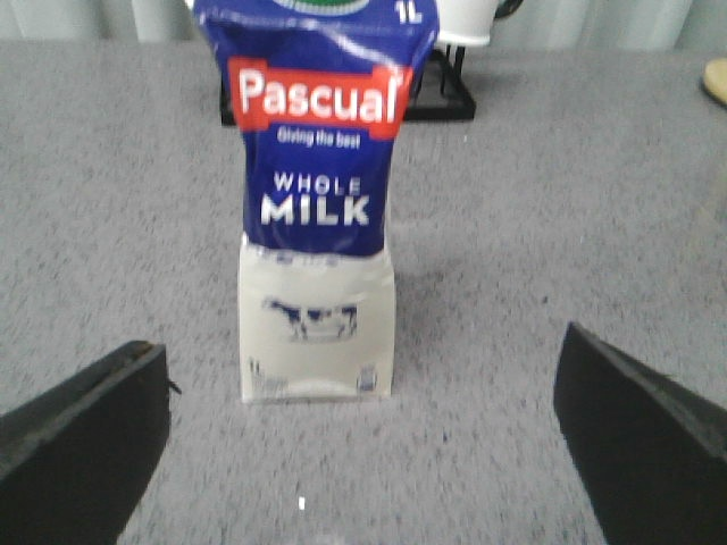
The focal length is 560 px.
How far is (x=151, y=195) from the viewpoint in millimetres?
401

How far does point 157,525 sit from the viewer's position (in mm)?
231

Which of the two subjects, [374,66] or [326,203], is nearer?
[374,66]

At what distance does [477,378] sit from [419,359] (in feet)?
0.105

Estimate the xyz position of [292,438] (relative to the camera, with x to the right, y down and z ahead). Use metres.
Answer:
(-0.034, 0.090, 0.263)

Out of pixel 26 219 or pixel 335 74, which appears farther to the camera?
pixel 26 219

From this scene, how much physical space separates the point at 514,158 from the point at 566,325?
0.184 m

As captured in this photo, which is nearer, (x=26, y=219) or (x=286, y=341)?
(x=286, y=341)

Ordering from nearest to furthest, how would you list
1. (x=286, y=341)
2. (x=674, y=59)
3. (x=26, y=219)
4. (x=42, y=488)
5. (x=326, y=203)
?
(x=42, y=488), (x=326, y=203), (x=286, y=341), (x=26, y=219), (x=674, y=59)

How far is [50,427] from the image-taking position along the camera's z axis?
0.229ft

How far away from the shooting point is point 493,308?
13.19 inches

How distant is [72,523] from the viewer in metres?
0.073

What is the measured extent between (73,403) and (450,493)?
0.209 m

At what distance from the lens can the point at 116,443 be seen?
83 millimetres

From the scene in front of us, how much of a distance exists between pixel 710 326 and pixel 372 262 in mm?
244

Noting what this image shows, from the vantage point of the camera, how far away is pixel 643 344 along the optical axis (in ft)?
1.051

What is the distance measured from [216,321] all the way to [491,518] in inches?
6.84

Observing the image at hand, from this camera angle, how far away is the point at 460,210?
0.408 m

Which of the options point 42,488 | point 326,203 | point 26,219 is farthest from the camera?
point 26,219

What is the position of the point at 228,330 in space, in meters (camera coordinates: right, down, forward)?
(-0.076, 0.047, 0.311)

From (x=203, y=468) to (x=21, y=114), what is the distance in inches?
14.98

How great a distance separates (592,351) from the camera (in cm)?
9.4

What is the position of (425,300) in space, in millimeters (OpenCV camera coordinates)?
(37, 32, 337)
